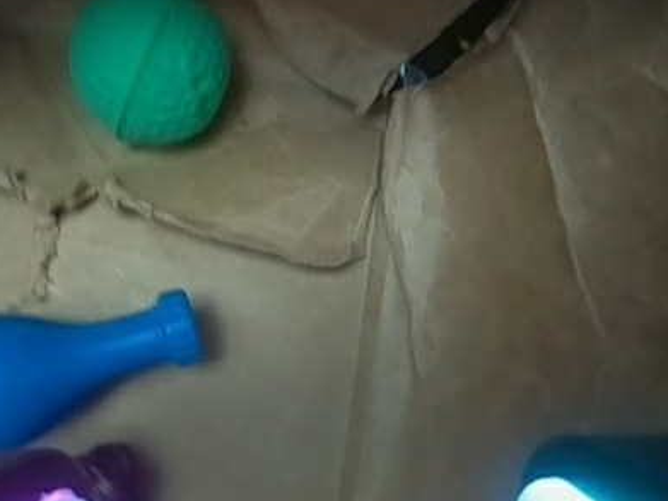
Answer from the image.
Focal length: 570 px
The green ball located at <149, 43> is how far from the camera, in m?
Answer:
0.124 metres
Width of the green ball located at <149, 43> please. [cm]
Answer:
4.0 centimetres
